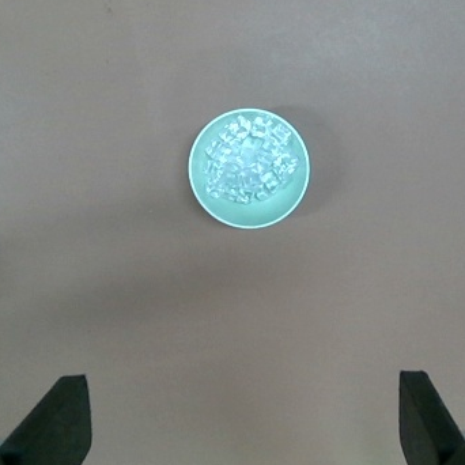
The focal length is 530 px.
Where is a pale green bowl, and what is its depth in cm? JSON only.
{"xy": [263, 212], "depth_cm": 61.0}
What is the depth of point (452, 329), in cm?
67.5
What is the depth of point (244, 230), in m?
0.65
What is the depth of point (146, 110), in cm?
62.8
